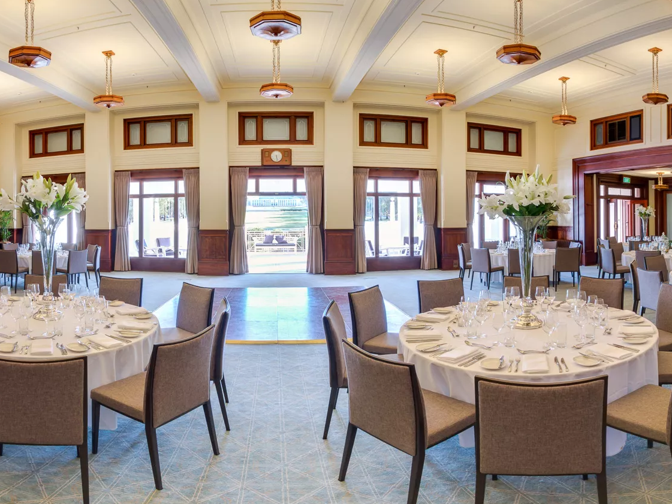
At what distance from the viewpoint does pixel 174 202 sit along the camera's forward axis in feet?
40.1

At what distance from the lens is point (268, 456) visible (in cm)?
296

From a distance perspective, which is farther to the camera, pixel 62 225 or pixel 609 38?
pixel 62 225

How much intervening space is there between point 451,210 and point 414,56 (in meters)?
4.38

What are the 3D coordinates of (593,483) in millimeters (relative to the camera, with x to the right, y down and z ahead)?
(1292, 1182, 2768)

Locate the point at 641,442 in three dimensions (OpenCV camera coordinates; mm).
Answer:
(1803, 1141, 3284)

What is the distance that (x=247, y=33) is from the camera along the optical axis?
8.57 m

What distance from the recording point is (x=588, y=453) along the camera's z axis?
2143mm

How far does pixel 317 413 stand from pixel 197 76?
7.73 metres

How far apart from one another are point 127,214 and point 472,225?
8.70 m

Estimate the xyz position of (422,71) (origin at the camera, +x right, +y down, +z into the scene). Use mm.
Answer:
(1758, -3777, 10942)

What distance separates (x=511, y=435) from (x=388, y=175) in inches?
439

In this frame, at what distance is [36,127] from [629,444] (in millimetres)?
13985

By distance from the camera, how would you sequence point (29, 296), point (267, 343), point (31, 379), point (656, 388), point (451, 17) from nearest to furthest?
point (31, 379) < point (656, 388) < point (29, 296) < point (267, 343) < point (451, 17)

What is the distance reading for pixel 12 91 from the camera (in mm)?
10905

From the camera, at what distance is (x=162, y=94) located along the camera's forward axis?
11399 millimetres

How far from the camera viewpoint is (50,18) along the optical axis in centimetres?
730

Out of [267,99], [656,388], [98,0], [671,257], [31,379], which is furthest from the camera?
[267,99]

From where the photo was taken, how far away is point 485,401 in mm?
2087

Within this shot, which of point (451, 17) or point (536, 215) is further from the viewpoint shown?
point (451, 17)

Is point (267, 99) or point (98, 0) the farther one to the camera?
point (267, 99)

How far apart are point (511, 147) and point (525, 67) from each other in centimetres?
461

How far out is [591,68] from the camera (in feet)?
36.4
